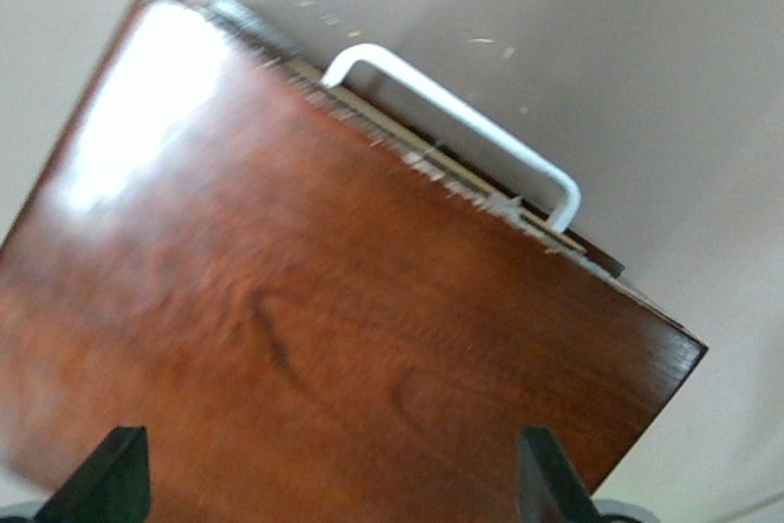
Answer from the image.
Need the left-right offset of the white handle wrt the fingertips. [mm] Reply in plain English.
Probably 9 mm right.
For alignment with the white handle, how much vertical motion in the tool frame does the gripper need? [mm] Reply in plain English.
Approximately 130 mm up.
